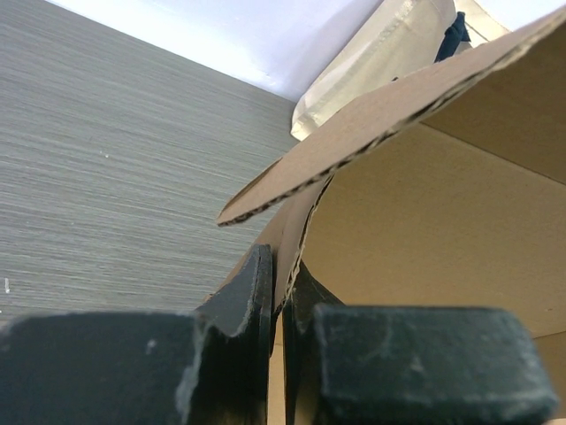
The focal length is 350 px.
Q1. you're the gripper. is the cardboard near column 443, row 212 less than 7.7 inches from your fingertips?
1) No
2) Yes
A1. 2

